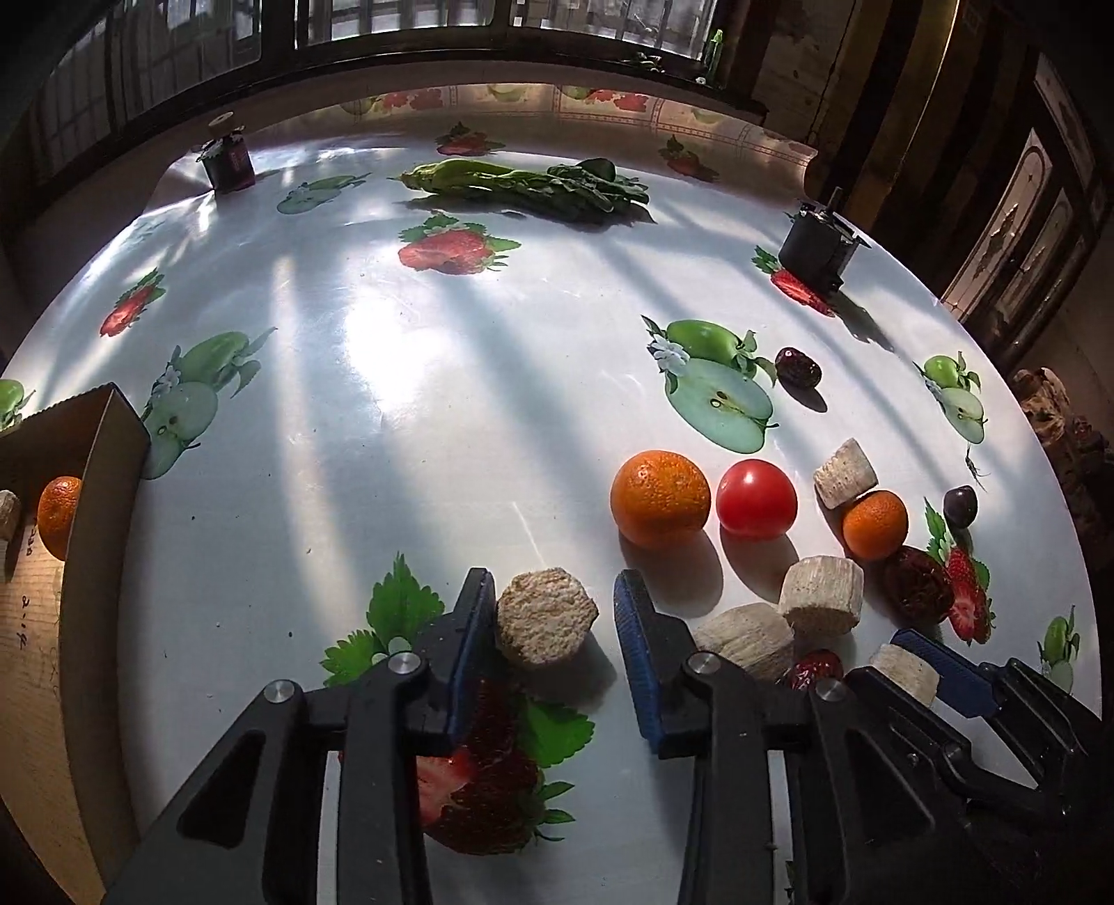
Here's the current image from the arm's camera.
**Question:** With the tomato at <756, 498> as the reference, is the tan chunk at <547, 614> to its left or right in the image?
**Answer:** left

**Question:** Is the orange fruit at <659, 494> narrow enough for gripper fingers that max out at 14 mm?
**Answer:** no

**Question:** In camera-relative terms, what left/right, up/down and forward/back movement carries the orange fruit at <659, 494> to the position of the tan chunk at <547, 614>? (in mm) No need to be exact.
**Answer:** 34 mm to the left, 31 mm down and 15 mm back

